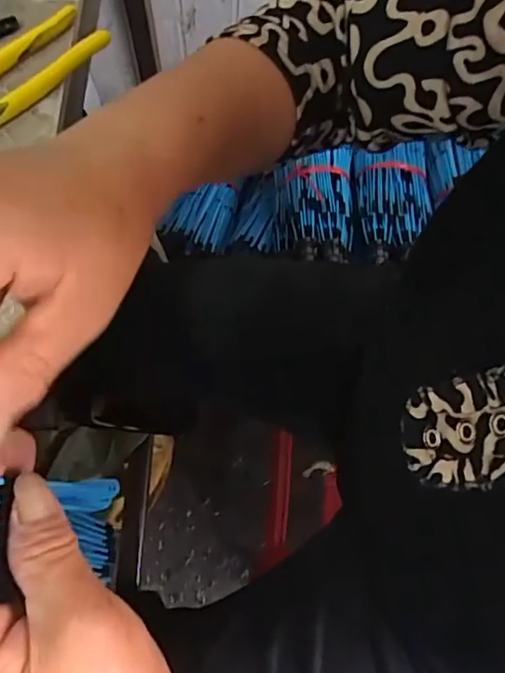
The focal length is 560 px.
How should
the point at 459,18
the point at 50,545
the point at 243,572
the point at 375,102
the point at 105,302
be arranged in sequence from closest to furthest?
the point at 105,302 → the point at 50,545 → the point at 459,18 → the point at 375,102 → the point at 243,572

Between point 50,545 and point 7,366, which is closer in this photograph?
point 7,366

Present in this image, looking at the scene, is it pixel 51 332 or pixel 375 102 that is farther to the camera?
pixel 375 102

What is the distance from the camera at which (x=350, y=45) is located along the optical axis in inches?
10.83

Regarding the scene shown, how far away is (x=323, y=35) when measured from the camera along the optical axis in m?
0.280

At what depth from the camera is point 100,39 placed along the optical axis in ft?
1.164

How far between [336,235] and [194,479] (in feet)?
1.729

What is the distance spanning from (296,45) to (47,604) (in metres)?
0.267

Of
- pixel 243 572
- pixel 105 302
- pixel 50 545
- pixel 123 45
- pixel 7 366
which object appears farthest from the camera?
pixel 243 572

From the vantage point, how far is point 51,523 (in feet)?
0.704

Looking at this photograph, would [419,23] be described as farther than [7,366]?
Yes

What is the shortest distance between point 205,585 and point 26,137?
0.851 meters

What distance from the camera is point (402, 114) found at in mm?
285

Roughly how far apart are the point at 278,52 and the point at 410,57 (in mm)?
65

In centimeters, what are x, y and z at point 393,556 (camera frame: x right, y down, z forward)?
(10.1, 15.5, 42.8)

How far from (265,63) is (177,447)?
0.845m

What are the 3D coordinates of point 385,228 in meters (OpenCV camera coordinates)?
(0.188, -0.157, 0.781)

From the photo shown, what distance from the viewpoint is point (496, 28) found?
0.224m

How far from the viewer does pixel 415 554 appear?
0.422 meters

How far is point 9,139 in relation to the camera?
0.359 metres

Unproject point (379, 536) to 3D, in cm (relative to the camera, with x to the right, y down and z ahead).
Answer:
(9.5, 14.7, 44.3)

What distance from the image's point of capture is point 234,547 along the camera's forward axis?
1.025 meters

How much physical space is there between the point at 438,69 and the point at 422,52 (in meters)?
0.011
